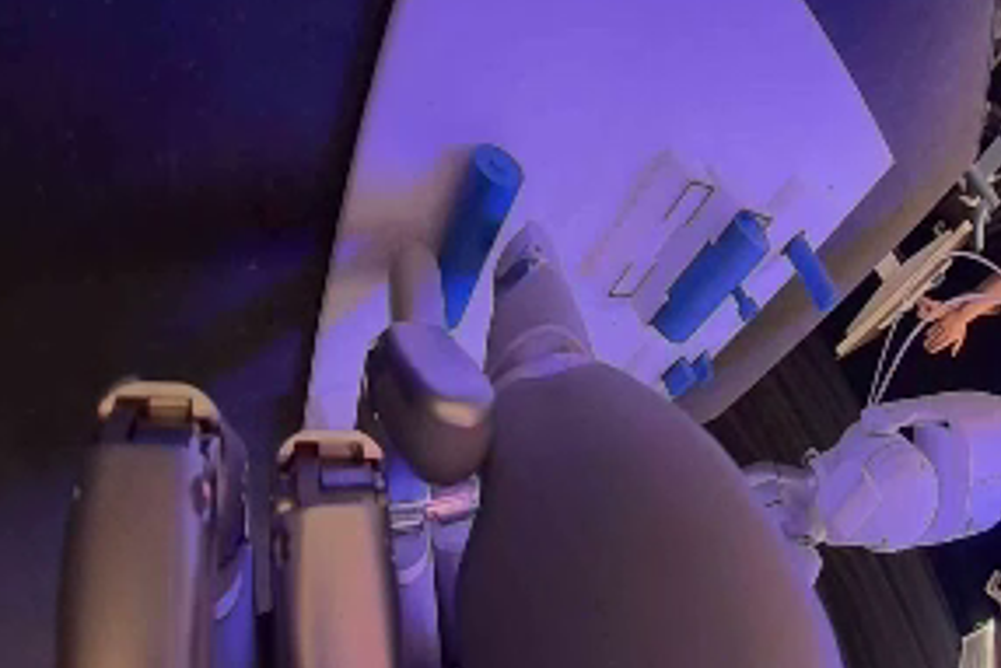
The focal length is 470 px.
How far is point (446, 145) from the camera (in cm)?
11.4
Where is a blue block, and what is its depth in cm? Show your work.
Position in the image: (715, 274)
Edge pixels: (658, 329), (762, 225)
Span in the image = √((762 − 658)² + (329 − 225)²) = 147 px
Physical span ≈ 6.2 cm
Depth = focal length × physical span ÷ span in the image = 470 × 6.2 ÷ 147 = 19.8 cm
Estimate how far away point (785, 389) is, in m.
1.782
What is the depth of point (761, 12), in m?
0.125
